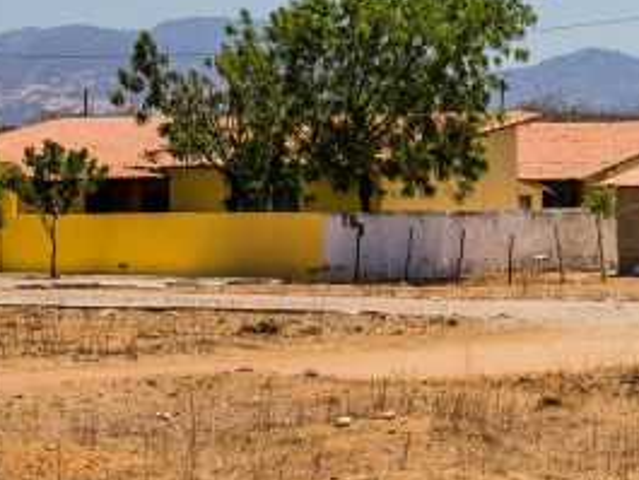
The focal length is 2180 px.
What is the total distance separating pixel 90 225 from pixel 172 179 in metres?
5.38

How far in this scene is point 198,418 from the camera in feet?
64.5

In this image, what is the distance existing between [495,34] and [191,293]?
43.0ft

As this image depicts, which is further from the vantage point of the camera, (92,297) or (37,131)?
(37,131)

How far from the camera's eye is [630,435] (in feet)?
59.3

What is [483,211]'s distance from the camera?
61.6 metres

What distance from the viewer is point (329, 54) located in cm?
5739

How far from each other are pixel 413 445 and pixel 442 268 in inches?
1522

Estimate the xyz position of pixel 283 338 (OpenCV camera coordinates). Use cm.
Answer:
(-50, 139, 3113)

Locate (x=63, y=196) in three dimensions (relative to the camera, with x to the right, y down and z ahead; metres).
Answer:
(-6.74, -1.13, 60.19)

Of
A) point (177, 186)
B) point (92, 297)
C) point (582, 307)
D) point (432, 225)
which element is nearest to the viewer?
point (582, 307)

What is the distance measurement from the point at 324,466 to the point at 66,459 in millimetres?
1944

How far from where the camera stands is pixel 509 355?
27072mm

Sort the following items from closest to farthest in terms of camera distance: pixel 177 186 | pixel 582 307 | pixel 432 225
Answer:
pixel 582 307 < pixel 432 225 < pixel 177 186

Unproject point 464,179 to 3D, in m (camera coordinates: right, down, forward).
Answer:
(3.95, -1.66, 60.15)

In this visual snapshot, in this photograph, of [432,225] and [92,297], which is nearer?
[92,297]

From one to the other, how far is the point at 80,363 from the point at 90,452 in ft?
32.8

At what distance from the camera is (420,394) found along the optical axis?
69.2 feet

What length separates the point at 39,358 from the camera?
2802cm

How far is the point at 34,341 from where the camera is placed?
31.0m

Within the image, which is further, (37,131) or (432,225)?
(37,131)

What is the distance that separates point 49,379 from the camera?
79.2 ft

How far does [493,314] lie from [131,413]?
16722mm
